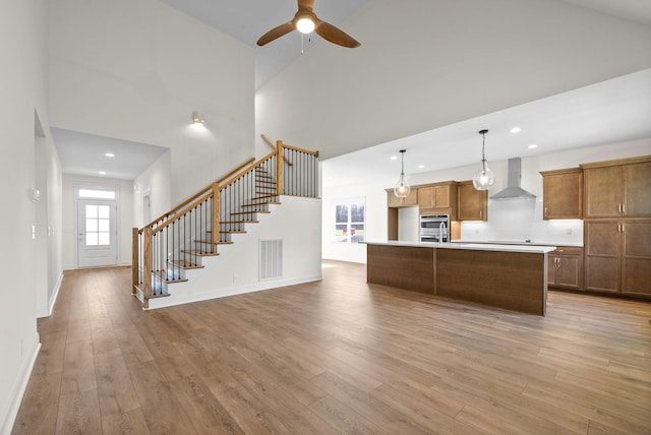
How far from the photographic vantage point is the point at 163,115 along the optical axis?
18.1ft

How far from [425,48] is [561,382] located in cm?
473

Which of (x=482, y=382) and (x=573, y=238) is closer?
(x=482, y=382)

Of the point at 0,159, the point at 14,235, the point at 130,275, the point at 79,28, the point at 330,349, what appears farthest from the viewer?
the point at 130,275

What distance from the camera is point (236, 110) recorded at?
6625 millimetres

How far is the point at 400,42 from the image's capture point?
506cm

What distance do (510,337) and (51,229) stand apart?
6650 millimetres

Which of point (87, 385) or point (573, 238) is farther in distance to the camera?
point (573, 238)

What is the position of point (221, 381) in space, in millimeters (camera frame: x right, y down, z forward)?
(-823, 1297, 2273)

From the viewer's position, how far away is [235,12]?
5.92 metres

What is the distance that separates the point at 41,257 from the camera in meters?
3.85

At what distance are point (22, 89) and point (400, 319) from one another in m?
4.47

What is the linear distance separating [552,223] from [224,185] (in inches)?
267

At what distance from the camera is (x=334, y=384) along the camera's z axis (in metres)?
2.22

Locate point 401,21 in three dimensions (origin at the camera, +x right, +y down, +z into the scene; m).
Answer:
(1.34, -3.45, 5.07)

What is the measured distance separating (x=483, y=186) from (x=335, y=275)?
3.96 metres

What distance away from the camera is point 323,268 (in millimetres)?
8461

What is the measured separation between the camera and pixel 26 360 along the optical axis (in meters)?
2.39

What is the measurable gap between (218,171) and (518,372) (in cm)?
604

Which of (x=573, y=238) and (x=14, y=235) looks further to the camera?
(x=573, y=238)

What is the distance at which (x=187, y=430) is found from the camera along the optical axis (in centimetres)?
172

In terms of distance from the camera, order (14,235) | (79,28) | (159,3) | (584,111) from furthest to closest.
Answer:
1. (159,3)
2. (79,28)
3. (584,111)
4. (14,235)

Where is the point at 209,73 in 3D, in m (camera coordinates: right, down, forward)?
(-2.51, -3.11, 6.21)
